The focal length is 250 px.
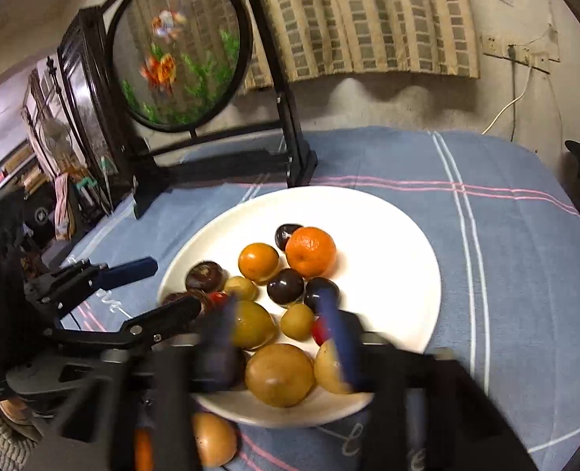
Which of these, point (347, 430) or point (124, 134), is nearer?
point (347, 430)

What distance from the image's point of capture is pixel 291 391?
128 millimetres

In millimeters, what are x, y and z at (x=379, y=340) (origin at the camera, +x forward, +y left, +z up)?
(83, -35, -40)

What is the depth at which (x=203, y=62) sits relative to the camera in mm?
272

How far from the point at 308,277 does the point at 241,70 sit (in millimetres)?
281

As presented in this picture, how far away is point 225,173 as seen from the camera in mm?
394

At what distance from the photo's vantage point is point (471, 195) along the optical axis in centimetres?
23.4

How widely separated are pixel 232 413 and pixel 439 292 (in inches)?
6.44

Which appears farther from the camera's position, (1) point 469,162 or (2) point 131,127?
(2) point 131,127

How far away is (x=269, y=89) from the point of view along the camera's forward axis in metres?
0.89

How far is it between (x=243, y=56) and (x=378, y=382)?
0.36 meters

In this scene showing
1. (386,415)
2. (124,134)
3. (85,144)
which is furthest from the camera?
(85,144)

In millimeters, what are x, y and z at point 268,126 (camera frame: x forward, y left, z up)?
(320, 29, 153)

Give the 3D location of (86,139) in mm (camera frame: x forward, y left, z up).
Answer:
(1231, 1507, 714)

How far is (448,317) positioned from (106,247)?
1.713 ft

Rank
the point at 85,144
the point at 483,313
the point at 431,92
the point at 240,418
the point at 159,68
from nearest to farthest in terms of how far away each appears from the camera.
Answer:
the point at 240,418 < the point at 483,313 < the point at 159,68 < the point at 431,92 < the point at 85,144

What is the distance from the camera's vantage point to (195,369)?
2.75 inches

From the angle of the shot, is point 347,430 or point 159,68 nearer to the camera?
point 347,430

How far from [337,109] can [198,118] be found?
0.71 metres

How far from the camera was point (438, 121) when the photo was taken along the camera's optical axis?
2.389ft

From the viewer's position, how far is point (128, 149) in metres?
0.40

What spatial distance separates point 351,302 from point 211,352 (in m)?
0.14

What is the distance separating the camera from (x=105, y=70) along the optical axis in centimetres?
28.6
